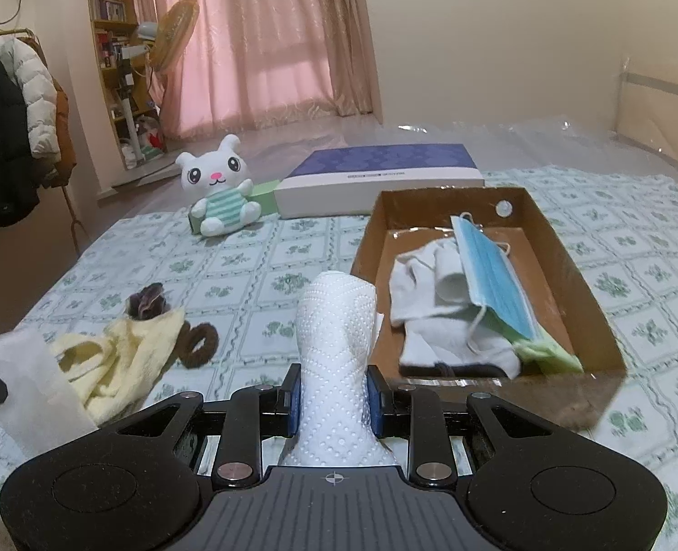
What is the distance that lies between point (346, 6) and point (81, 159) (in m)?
1.68

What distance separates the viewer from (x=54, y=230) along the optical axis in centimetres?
118.2

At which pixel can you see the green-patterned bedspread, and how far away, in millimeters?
[262,268], 468 millimeters

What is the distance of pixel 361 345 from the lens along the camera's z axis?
5.23 inches

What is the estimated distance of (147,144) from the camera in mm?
1789

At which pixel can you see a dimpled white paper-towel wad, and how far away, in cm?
(334, 322), 13.6 cm

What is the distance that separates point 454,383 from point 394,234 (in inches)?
12.73

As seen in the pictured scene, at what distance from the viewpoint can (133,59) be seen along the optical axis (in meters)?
1.25

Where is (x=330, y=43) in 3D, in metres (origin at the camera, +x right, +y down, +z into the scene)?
(-0.044, -1.359, 1.657)

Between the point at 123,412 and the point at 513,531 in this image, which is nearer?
the point at 513,531

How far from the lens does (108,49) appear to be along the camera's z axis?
1418 mm

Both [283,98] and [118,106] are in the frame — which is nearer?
[118,106]

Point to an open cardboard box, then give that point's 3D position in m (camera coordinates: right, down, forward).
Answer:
[603, 341], at (0.199, 0.046, 0.196)

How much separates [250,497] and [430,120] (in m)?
1.44

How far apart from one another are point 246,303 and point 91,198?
164.0 cm

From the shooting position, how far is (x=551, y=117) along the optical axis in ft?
3.82

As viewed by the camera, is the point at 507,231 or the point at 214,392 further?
the point at 507,231

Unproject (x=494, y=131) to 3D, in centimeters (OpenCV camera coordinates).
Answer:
(56.4, -52.7, 106.4)

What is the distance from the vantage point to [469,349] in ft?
0.85

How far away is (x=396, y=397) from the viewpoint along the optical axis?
0.10m
